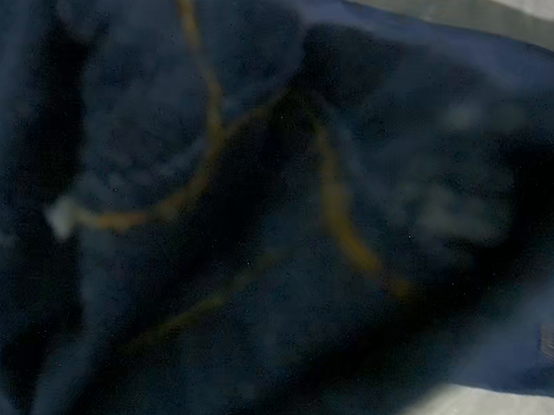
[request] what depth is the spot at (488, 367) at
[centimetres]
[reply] around 42.7 centimeters
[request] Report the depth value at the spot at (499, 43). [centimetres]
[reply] around 32.0 centimeters
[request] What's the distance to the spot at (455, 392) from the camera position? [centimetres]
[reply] around 43.4 centimeters
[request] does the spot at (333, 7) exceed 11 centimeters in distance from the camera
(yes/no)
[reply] yes
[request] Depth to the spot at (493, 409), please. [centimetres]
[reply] around 47.0 centimeters
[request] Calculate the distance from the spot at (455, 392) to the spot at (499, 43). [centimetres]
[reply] around 26.2 centimeters
